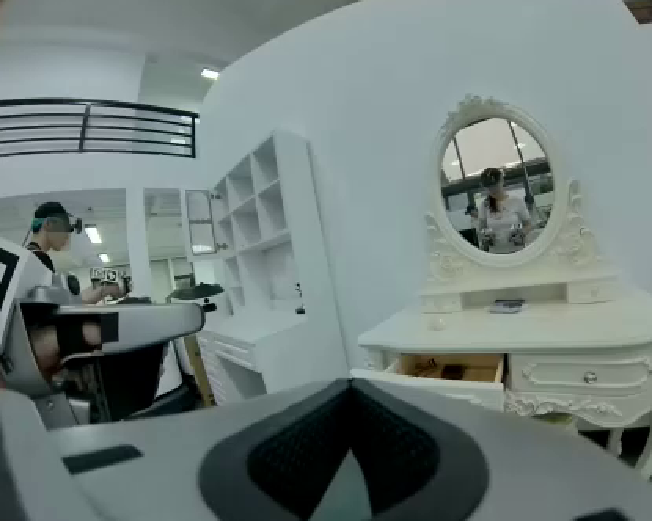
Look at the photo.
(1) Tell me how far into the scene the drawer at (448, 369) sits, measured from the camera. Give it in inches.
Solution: I'd estimate 26.3 inches.
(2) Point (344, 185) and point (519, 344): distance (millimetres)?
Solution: Roughly 1146 millimetres in a straight line.
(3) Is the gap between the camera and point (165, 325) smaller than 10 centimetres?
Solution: No
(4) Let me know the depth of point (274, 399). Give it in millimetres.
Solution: Close to 88 millimetres.
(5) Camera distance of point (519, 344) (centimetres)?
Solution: Roughly 46.9 centimetres.
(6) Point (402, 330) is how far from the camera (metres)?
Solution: Roughly 0.799 metres.
